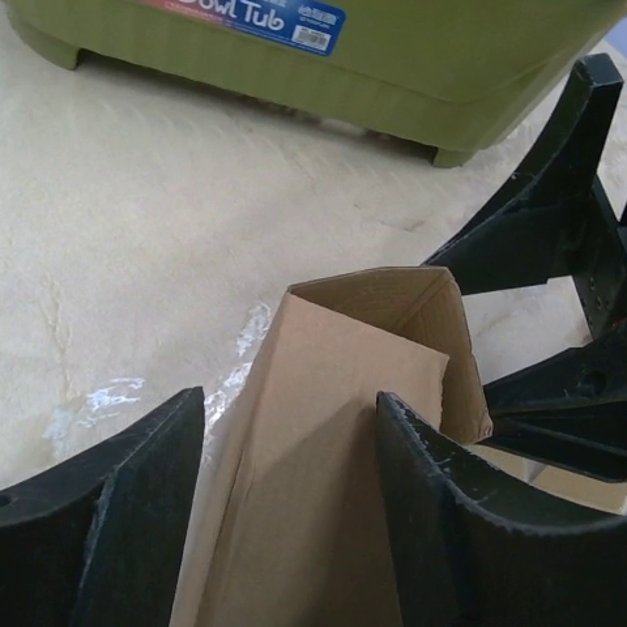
If this photo were printed and then turned round through a full circle, which side would the green bin at (413, 72) be on, left or right?
Answer:
right
Which image direction, left or right, takes a centred tool away from the green bin at (413, 72)?
Answer:
left
